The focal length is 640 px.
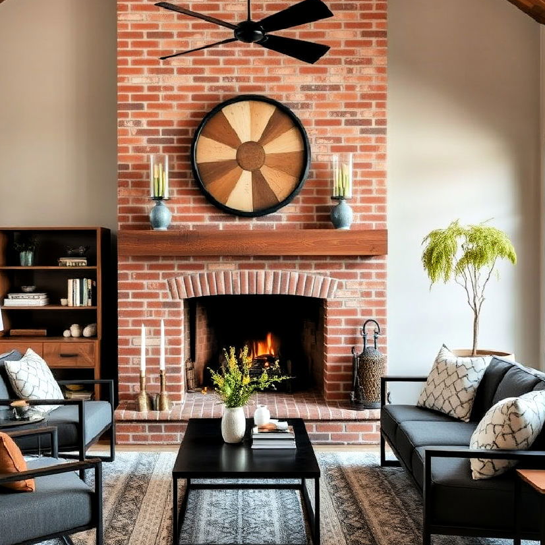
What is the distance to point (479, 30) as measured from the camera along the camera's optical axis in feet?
18.6

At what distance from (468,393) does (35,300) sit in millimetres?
3472

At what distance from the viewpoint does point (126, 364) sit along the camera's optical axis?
524cm

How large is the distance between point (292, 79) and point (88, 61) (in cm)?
185

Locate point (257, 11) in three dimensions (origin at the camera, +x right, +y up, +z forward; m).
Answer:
(-0.12, 2.11, 5.20)

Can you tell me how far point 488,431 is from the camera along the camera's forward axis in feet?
10.1

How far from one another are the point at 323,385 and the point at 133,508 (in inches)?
87.7

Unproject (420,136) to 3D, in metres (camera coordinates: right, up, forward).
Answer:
(1.28, 1.18, 5.68)

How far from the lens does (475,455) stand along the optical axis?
2.94 m

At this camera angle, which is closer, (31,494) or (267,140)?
(31,494)

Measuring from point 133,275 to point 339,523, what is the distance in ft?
8.59

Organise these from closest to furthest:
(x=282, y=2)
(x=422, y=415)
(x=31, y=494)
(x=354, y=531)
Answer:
(x=31, y=494) → (x=354, y=531) → (x=422, y=415) → (x=282, y=2)

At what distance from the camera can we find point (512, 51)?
5.67 meters

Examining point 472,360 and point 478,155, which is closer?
point 472,360

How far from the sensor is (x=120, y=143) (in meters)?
5.20

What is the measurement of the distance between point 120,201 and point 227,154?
0.96 m

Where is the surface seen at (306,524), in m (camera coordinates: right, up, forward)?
(0.19, -1.39, 3.57)

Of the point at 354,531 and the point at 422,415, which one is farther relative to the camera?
the point at 422,415

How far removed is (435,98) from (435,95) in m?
0.03

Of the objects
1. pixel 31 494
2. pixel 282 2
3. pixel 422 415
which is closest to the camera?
pixel 31 494

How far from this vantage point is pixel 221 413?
5.09 m

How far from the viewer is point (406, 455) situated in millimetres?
3705

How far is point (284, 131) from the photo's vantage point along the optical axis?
5.21 meters
